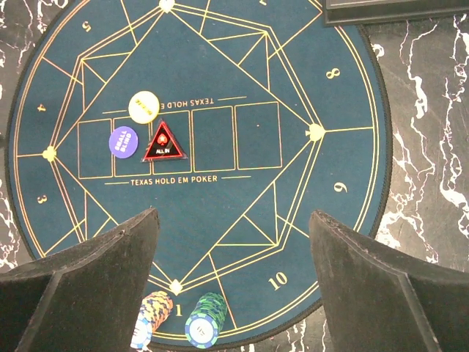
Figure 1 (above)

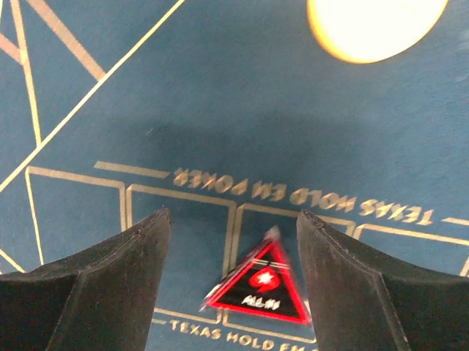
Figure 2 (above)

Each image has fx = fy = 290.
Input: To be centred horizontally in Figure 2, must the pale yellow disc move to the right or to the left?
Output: Left.
